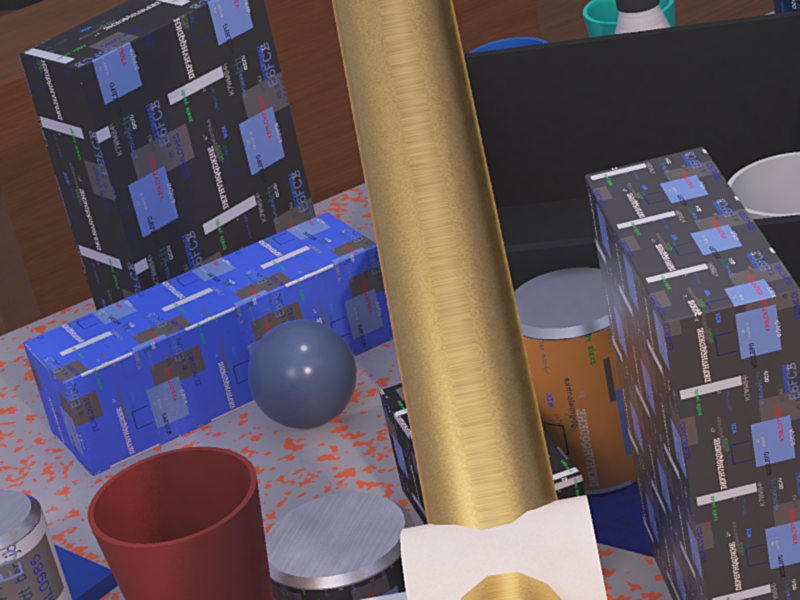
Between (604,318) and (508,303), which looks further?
(604,318)

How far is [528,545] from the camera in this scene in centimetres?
64.0

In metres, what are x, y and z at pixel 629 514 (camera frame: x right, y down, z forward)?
(0.125, 0.117, 1.164)

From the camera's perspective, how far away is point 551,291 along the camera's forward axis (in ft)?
3.841

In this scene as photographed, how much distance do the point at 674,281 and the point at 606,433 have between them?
0.250 m

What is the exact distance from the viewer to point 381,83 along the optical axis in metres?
0.719

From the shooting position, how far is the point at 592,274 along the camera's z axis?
117.8 centimetres

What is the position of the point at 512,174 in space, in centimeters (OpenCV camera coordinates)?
(7.9, -8.9, 150.3)

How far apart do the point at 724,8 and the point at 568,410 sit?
9.073ft

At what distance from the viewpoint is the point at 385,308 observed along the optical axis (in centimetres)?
137.5

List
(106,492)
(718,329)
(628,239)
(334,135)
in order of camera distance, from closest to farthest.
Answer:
(718,329) → (628,239) → (106,492) → (334,135)

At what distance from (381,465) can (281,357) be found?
0.088 metres

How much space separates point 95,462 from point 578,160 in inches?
16.22

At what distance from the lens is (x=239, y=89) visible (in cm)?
141.6

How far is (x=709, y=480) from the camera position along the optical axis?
3.070ft

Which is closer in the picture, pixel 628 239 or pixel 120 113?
pixel 628 239

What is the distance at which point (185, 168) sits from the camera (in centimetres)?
140.0

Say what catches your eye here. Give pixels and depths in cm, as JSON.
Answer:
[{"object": "box", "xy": [201, 340], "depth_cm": 131.5}]
